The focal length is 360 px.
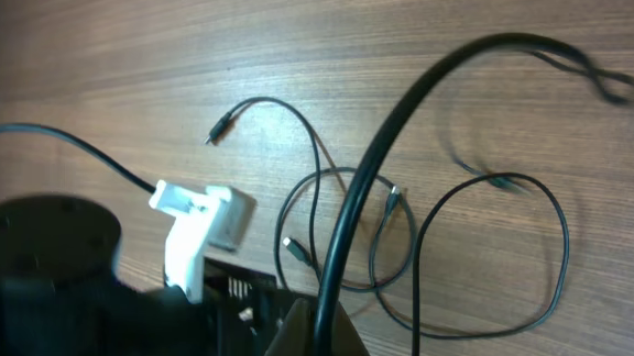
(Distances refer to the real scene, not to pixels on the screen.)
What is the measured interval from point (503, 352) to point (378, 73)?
281mm

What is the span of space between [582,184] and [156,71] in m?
0.51

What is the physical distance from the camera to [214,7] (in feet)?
1.51

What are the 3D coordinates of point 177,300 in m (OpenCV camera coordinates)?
(-0.088, 0.078, 0.224)

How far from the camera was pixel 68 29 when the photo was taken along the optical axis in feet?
1.96

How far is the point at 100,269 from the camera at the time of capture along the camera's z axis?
0.15 m

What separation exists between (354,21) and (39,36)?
1.973 ft

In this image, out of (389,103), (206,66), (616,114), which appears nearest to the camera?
(616,114)

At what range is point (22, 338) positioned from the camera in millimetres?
149

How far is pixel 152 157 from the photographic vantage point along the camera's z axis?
49.7 centimetres

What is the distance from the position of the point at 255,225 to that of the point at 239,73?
0.612 feet

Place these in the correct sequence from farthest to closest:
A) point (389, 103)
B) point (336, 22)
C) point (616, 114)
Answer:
point (336, 22) → point (389, 103) → point (616, 114)

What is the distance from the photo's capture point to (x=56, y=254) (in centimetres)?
15.0

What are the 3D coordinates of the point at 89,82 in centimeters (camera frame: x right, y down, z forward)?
(-36.1, -15.1, 56.8)

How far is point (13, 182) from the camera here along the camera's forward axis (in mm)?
654

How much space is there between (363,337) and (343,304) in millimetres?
37

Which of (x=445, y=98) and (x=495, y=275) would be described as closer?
(x=495, y=275)

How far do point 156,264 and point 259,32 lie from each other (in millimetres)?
333

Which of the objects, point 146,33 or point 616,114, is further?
point 146,33

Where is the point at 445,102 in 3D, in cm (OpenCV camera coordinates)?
(11.9, -7.0, 33.2)

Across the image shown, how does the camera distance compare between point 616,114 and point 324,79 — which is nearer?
point 616,114

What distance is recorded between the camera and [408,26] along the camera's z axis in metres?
0.35

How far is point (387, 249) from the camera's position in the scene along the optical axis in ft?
1.15
